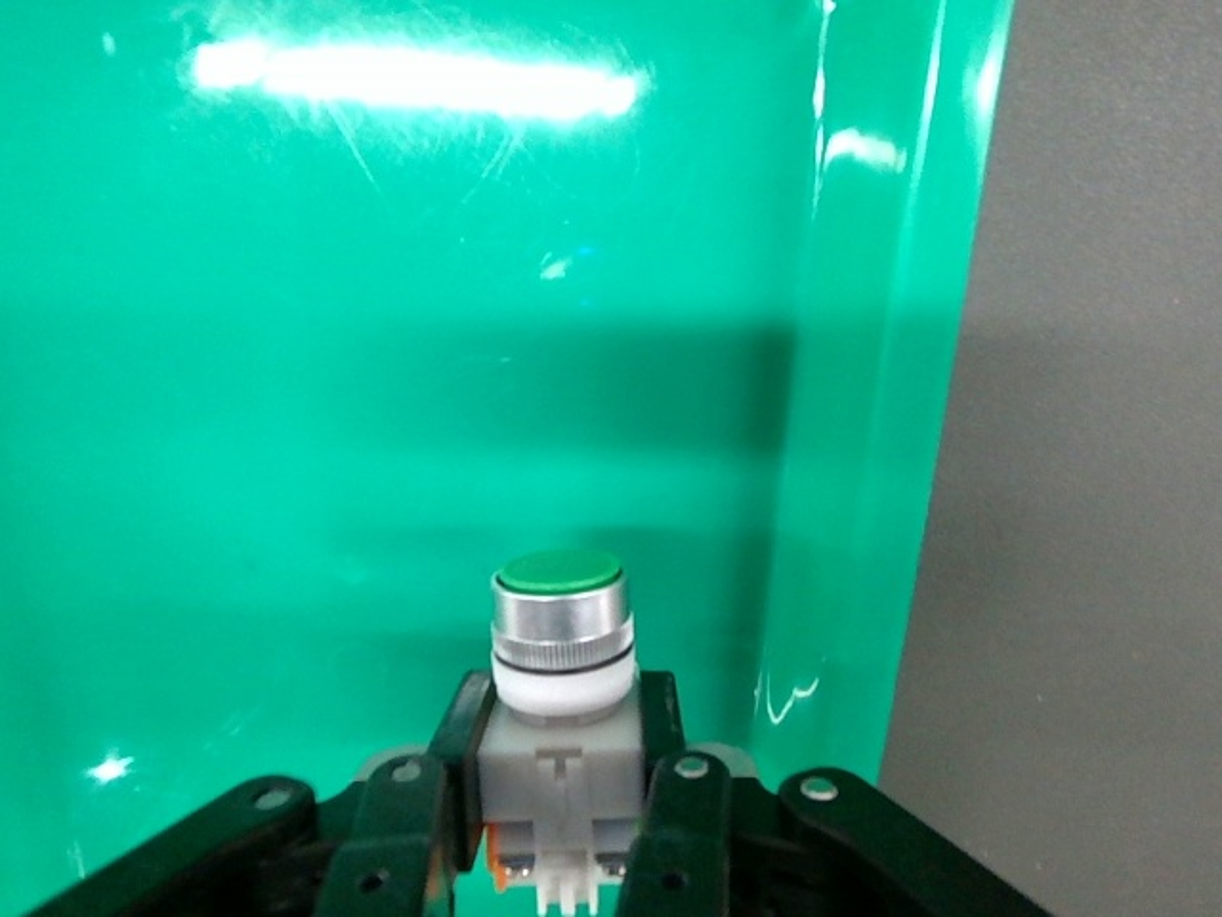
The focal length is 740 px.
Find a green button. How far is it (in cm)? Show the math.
Pixel: (548, 572)
Edges: (499, 576), (621, 568)
Span in the image = √((621 − 499)² + (576 − 568)²) = 122 px
Actual span ≈ 2.4 cm
Distance from the camera = focal length × actual span ÷ span in the image = 740 × 2.4 ÷ 122 = 14.6 cm
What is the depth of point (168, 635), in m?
0.19
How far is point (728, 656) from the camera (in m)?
0.20
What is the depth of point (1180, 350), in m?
0.17
